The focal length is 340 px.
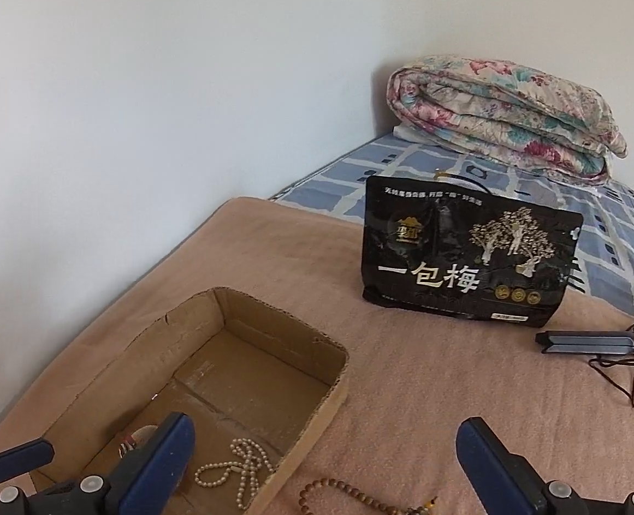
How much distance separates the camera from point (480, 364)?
305 millimetres

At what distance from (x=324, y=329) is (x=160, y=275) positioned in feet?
0.849

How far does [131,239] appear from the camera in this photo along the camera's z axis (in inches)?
17.04

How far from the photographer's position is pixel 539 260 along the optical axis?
0.993ft

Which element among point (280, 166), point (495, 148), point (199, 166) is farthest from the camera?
point (495, 148)

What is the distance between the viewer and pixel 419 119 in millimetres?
929

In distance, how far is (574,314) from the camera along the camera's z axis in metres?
0.347

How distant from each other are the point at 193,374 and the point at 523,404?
12.96 inches

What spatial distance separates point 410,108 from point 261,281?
0.777m

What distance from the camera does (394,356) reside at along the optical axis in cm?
32.0

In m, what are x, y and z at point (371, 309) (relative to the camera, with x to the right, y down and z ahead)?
(0.062, 0.058, 0.379)

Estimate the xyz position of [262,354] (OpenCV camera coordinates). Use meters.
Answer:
(-0.054, 0.096, 0.322)

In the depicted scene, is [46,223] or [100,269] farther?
[100,269]

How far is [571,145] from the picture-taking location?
0.731 m

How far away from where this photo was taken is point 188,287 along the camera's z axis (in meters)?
0.425

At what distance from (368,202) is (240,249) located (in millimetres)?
233

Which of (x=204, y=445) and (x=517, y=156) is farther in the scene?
(x=517, y=156)
